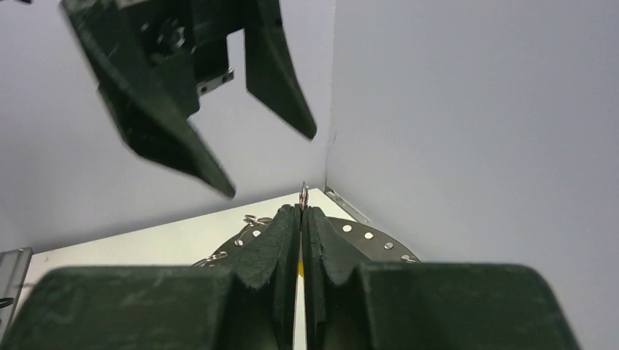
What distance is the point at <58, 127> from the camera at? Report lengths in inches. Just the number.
23.8
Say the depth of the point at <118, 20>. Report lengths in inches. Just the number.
5.8
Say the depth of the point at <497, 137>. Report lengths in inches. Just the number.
19.8
